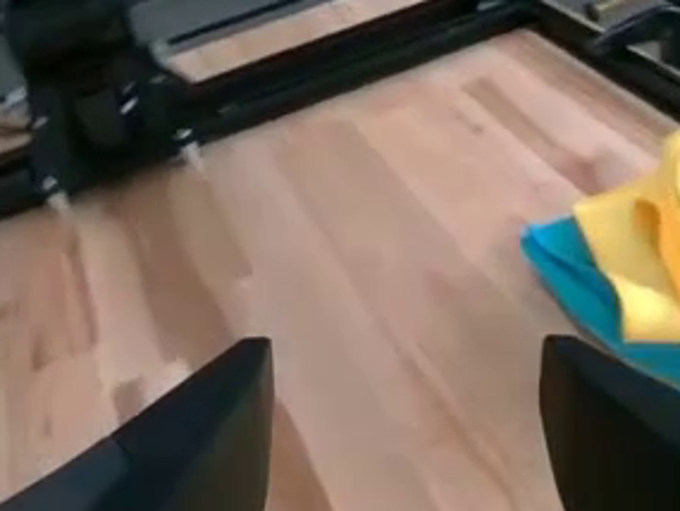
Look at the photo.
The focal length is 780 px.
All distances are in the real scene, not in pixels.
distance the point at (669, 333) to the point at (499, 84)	32.2 centimetres
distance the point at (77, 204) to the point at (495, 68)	35.0 centimetres
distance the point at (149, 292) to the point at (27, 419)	10.6 centimetres
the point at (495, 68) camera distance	63.3 centimetres
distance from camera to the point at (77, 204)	59.1 centimetres
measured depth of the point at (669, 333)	33.8 centimetres
